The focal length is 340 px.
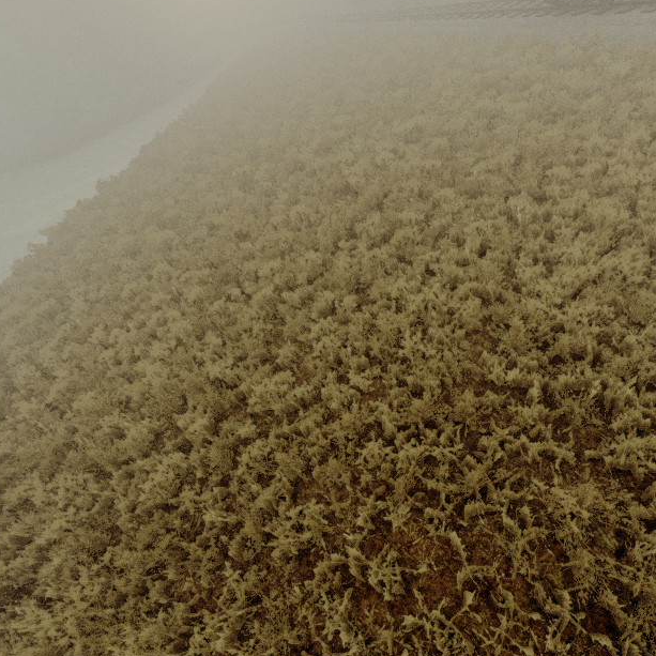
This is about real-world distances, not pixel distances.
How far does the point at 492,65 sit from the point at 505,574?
16848 mm

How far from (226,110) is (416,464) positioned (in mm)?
26991

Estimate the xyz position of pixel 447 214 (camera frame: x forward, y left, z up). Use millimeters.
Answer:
(8188, -2884, 2732)

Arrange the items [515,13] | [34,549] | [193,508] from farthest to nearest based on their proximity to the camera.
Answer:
[515,13] > [34,549] > [193,508]

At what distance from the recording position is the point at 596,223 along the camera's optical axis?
6162 millimetres

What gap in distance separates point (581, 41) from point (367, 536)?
17.6m

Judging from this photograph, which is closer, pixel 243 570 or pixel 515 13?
pixel 243 570

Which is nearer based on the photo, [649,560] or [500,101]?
[649,560]

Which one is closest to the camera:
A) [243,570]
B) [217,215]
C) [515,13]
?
[243,570]

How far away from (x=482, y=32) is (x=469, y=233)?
54.0 ft

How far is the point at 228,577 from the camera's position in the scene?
4591mm

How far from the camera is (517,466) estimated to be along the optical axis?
4.38 metres

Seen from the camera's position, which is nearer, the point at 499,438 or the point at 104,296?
the point at 499,438

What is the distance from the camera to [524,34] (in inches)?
540

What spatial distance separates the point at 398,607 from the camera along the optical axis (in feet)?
12.6

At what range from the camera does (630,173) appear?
6544 millimetres

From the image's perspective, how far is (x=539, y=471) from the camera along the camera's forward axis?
4257 millimetres

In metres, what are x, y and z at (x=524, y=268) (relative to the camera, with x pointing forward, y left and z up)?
(6.07, -3.52, 1.07)

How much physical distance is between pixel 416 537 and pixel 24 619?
5645mm

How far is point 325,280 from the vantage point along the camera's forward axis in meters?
7.91
